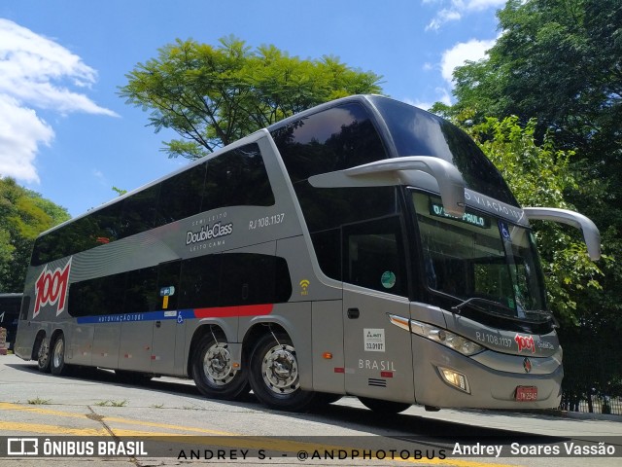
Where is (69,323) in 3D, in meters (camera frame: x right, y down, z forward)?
(-6.29, 2.34, 14.77)

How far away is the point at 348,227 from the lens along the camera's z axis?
7410mm

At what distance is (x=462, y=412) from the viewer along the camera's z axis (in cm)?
1259

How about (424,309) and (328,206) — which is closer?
(424,309)

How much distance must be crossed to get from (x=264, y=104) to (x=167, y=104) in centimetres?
423

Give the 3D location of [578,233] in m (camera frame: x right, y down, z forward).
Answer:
(6.93, -0.01, 14.68)

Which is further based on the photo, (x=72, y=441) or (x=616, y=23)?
(x=616, y=23)

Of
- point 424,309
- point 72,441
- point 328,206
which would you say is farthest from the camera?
point 328,206

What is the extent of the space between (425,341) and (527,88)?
14553mm

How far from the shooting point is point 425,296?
21.2ft

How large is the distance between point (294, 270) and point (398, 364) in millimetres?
2248

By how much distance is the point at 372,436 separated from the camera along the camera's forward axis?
20.8 feet

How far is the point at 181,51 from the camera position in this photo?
67.6 feet

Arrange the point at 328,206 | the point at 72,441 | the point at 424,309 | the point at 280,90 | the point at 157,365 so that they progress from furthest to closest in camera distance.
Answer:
the point at 280,90 > the point at 157,365 > the point at 328,206 > the point at 424,309 > the point at 72,441

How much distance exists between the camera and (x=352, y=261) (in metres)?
7.30

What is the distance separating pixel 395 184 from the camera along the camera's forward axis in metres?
6.93

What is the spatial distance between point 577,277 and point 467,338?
821cm

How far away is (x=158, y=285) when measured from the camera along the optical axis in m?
11.2

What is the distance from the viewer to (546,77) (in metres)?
17.8

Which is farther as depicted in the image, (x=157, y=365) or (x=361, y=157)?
(x=157, y=365)

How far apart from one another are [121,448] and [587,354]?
13616 millimetres

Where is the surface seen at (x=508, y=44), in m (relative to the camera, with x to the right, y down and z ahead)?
(7.13, -6.82, 20.45)

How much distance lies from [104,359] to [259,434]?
800 centimetres
